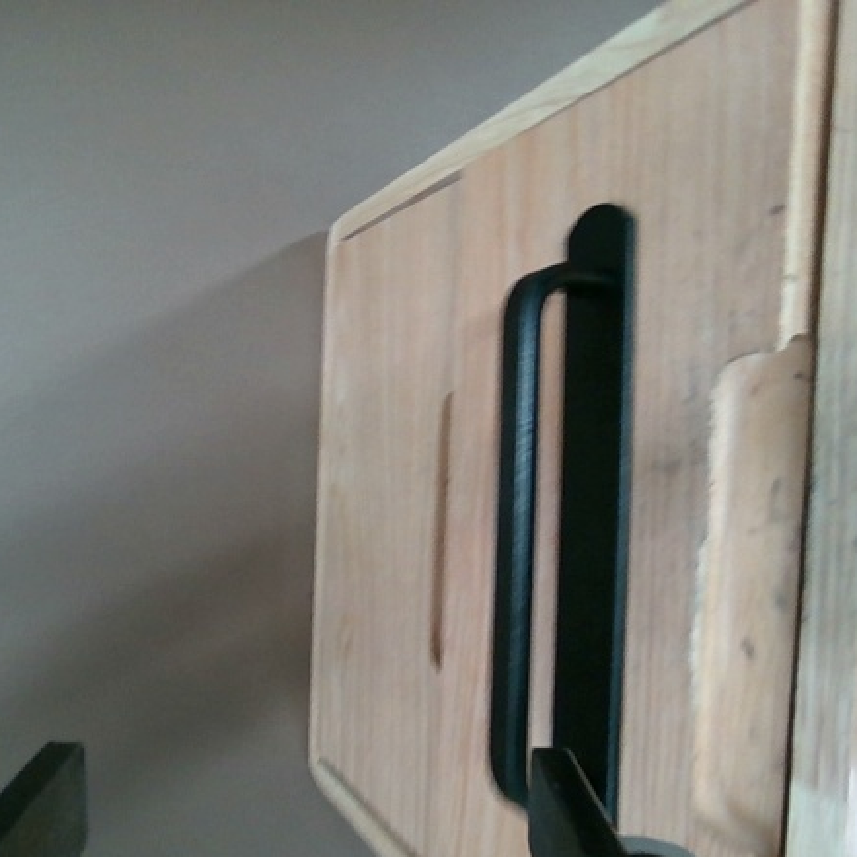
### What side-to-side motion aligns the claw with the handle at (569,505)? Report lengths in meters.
Right by 0.078 m

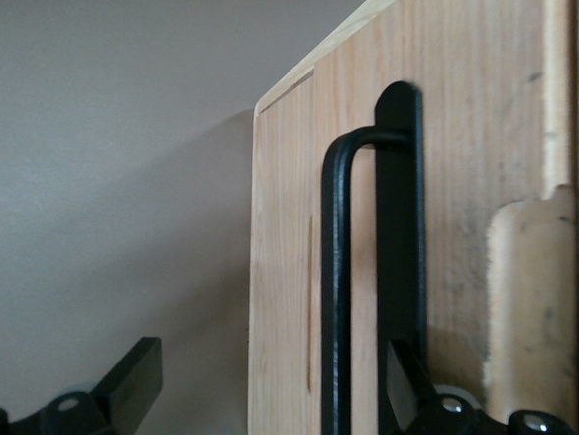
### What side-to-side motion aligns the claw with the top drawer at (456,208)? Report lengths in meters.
Right by 0.069 m

